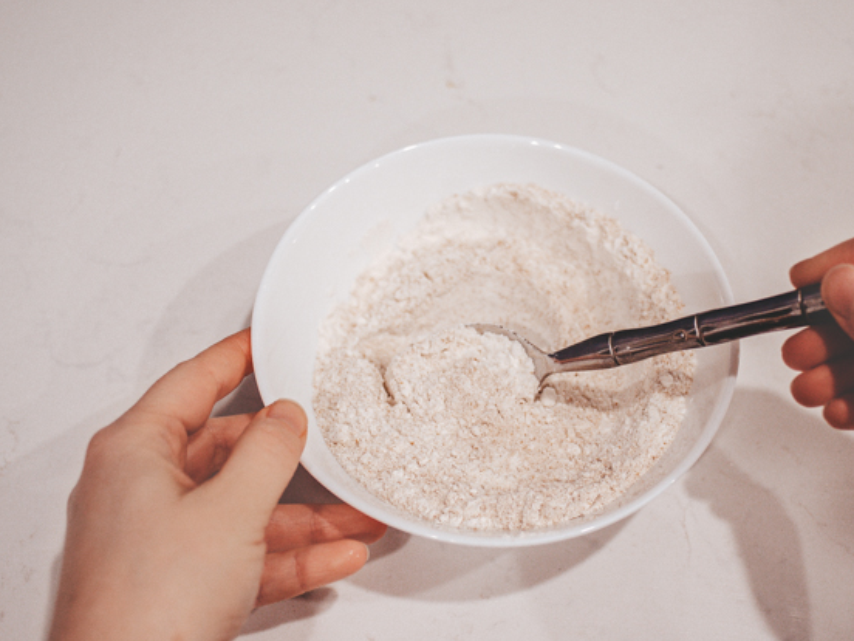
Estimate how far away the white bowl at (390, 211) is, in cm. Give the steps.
Edges: (251, 345), (738, 345)
True span ≈ 19.8 cm
Span in the image = 738 - 251 = 487 px
Focal length ≈ 890 px
Distance from the camera = focal length × true span / span in the image = 890 × 19.8 / 487 = 36.2 cm
